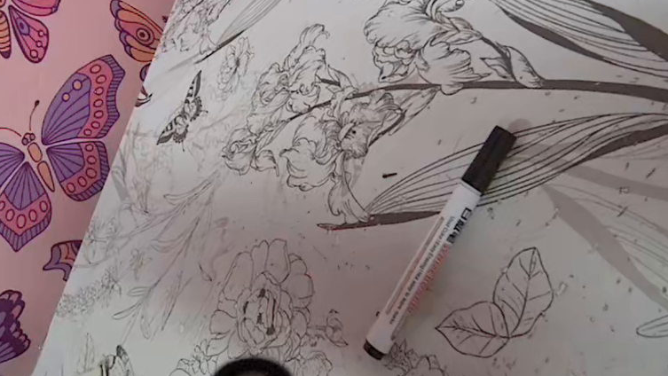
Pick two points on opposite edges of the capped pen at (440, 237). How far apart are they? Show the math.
Physical span ≈ 13.6 cm
Endpoints: (369, 354), (506, 130)
Apparent span = √((506 - 369)² + (354 - 130)²) = 263 px
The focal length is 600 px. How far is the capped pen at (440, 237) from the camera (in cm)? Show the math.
Depth = focal length × physical span / apparent span = 600 × 13.6 / 263 = 31.0 cm
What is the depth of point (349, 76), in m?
0.454
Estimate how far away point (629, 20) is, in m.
0.301
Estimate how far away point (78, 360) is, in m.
0.620
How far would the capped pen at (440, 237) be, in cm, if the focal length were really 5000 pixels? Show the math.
Depth = focal length × physical span / apparent span = 5000 × 13.6 / 263 = 258.6 cm
